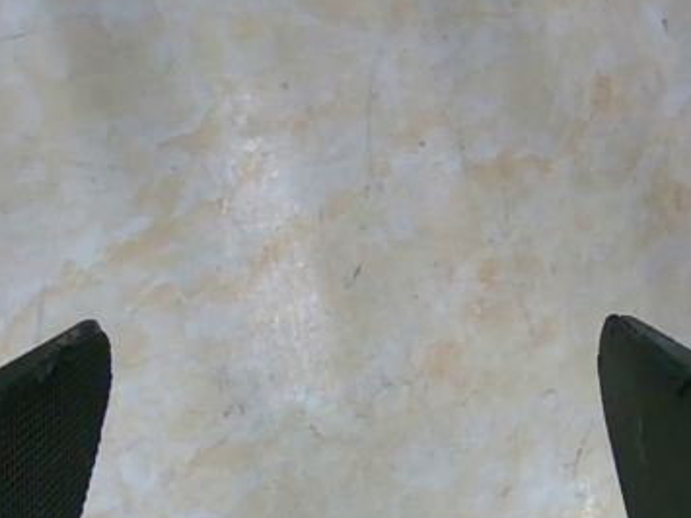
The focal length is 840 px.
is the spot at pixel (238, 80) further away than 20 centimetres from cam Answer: Yes
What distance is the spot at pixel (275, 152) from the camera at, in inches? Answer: 13.5 inches
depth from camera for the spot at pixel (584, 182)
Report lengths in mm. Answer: 427 millimetres
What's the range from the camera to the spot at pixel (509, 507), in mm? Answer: 429 millimetres
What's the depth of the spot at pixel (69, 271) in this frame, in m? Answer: 0.311 metres
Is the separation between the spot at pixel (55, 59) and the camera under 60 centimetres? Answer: Yes
